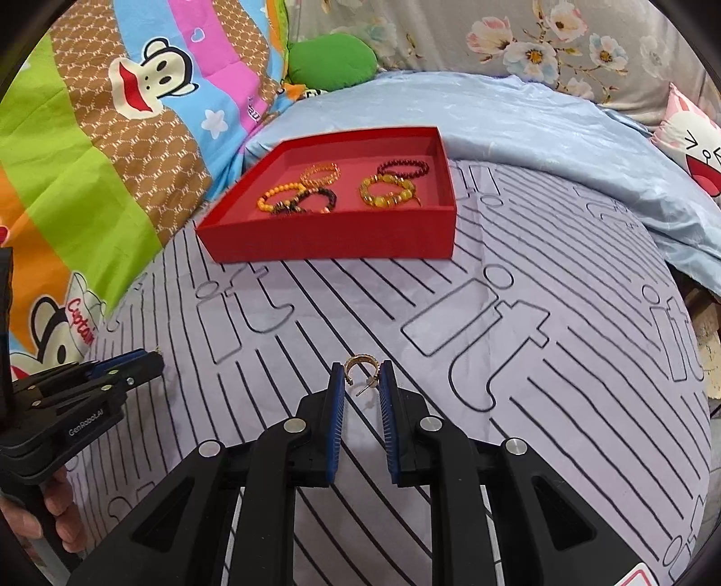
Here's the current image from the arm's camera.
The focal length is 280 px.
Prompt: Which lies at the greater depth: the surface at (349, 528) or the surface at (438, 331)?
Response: surface at (438, 331)

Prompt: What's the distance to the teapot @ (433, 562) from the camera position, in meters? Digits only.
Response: No teapot in this image.

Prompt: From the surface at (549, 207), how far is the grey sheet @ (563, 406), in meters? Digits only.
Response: 0.232

